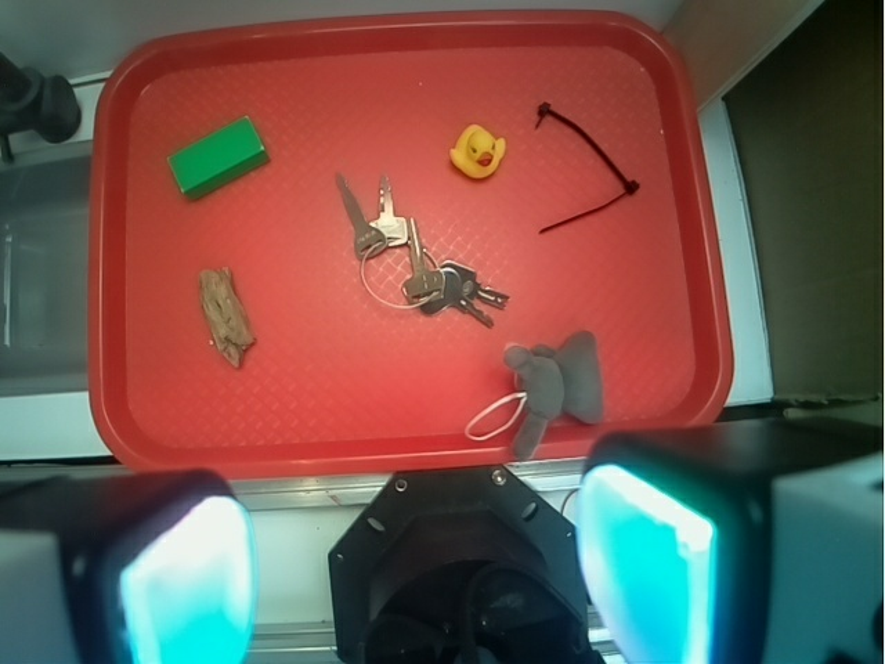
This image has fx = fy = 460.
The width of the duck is 3.1 cm.
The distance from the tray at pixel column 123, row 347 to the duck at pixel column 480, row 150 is 25.9 cm.
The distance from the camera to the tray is 27.9 cm.
